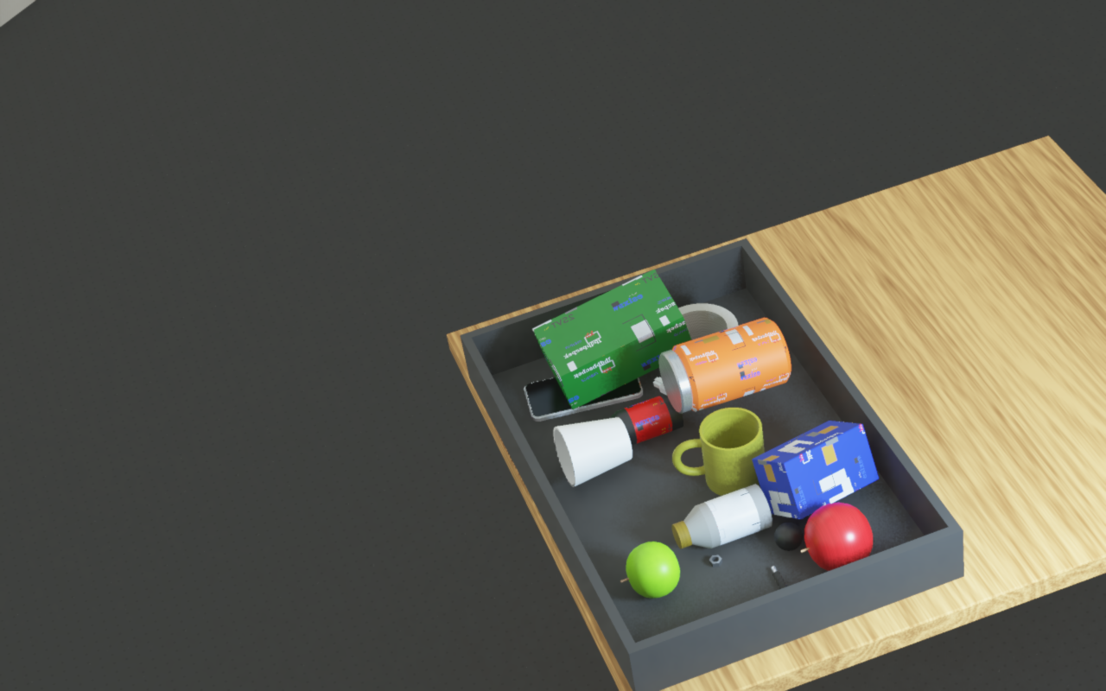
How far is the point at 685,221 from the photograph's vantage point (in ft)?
13.96

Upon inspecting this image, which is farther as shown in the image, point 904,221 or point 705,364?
point 904,221

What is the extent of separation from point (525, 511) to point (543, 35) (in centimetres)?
147.4

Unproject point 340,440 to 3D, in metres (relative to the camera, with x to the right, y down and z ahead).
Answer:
(-0.379, 0.168, 3.915)

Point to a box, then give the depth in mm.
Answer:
[816,469], 2530 mm

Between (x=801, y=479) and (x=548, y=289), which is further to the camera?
(x=548, y=289)

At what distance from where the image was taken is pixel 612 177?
4397 mm

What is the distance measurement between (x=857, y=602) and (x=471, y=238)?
6.527 feet

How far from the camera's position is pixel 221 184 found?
4.57 metres

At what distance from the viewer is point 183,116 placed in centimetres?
478.7

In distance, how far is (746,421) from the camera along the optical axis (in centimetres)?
263.2

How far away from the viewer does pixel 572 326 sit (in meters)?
2.75

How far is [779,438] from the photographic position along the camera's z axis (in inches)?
106.02

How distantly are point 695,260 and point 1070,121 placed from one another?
5.627 ft

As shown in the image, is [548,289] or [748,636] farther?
[548,289]

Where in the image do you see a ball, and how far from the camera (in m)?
(788, 536), 2.527 m

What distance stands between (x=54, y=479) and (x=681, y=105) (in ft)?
4.93

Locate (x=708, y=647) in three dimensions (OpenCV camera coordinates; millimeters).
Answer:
(171, 331, 2406)

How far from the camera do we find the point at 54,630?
3.65 metres
